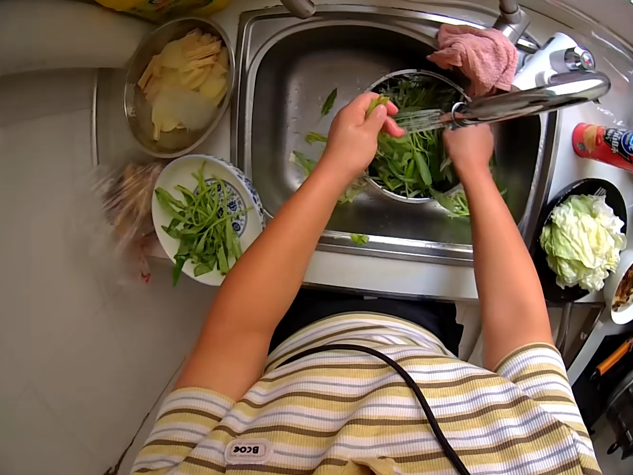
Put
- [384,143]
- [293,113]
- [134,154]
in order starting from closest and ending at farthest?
[384,143] < [134,154] < [293,113]

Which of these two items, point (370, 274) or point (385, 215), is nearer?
point (370, 274)

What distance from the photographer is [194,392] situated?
220 mm

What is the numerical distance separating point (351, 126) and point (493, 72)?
8.92 inches

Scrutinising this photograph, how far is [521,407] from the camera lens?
151 millimetres

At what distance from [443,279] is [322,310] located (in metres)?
0.231

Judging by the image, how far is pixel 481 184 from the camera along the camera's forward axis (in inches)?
13.84

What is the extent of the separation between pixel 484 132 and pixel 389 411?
15.82 inches

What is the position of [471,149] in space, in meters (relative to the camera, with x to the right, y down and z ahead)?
(0.225, -0.132, 0.371)

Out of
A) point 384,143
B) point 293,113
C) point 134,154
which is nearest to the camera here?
point 384,143

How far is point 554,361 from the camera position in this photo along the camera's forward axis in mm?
185

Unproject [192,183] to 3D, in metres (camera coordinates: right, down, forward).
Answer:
(-0.237, -0.101, 0.510)

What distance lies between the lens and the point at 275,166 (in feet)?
2.058

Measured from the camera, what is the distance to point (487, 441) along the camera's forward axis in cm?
14.5

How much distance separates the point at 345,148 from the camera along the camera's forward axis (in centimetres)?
31.4

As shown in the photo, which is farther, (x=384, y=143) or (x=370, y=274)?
(x=370, y=274)

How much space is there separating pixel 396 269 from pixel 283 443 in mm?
392

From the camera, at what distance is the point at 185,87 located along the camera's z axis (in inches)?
16.28

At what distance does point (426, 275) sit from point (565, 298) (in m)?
0.334

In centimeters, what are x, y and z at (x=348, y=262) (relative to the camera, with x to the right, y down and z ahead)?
(5.7, 4.5, 52.3)

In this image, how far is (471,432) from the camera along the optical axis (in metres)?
0.160

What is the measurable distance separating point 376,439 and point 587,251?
0.447m
